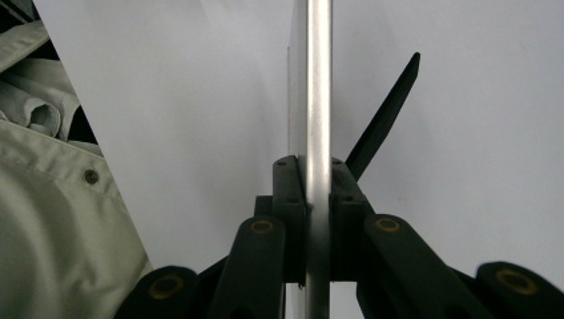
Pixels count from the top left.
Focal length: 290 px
Which of the plate at x=317, y=100 and the pale sleeve at x=53, y=213 is at the greater distance from the camera? Answer: The pale sleeve.
Is the gap between the camera and the surface at x=125, y=289 smaller than 300 millimeters? Answer: No.
For this image, determine the depth of the surface at x=438, y=146. Answer: Approximately 280 millimeters.
Say the depth of the surface at x=60, y=103. Answer: Looks like 354 millimeters.
how far is it the pale sleeve at x=53, y=213 to the surface at x=125, y=289 Answer: My estimate is 122 millimeters.
Is the surface at x=36, y=80 less than 570 millimeters out from the lens? Answer: Yes.
Where along the depth axis is the surface at x=225, y=101, counting from the camera? Answer: It's roughly 276 millimeters from the lens.
